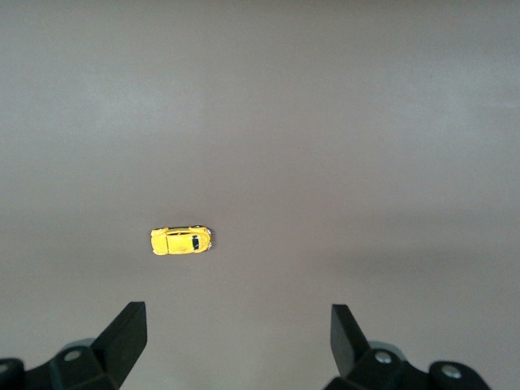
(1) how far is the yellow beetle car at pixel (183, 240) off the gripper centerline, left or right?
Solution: Left: 121 mm.
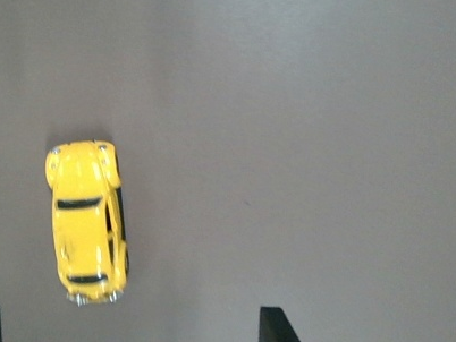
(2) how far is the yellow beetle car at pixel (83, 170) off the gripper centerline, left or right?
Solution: Left: 37 mm.
